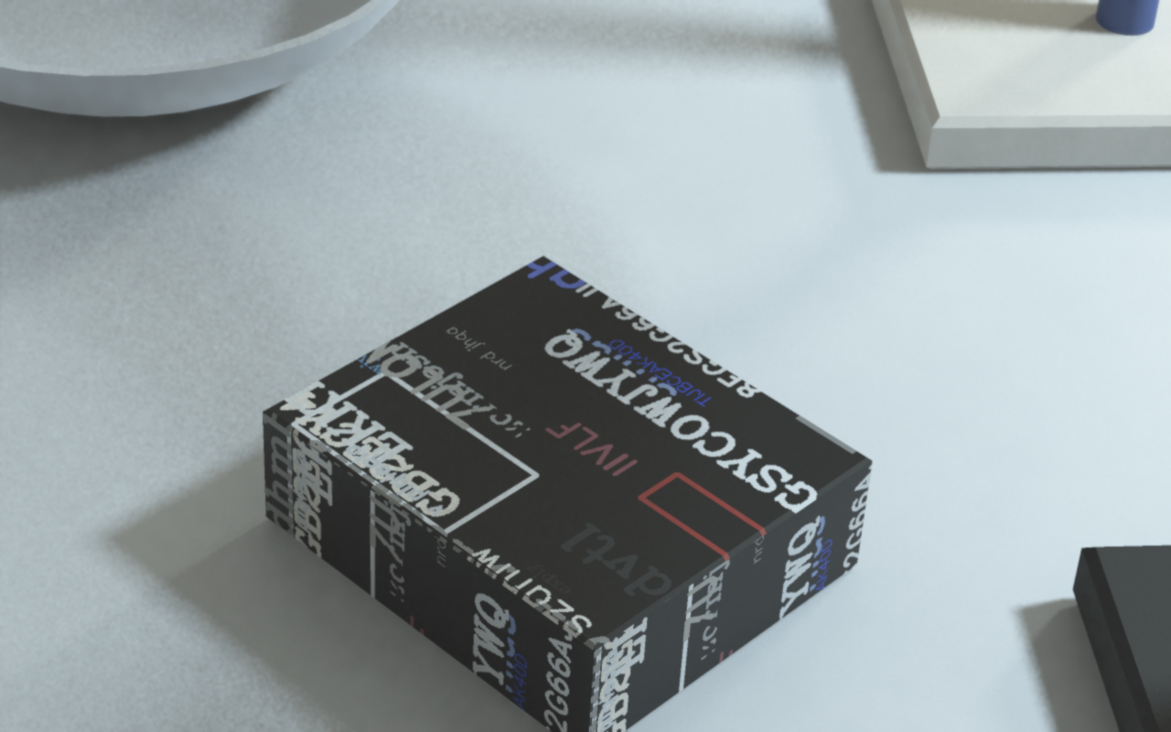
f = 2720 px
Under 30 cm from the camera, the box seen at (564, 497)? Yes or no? no
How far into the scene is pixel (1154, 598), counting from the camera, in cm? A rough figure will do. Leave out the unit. 51
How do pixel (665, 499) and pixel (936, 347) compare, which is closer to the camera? pixel (665, 499)
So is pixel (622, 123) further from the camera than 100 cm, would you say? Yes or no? no
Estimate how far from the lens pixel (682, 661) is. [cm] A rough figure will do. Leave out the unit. 50
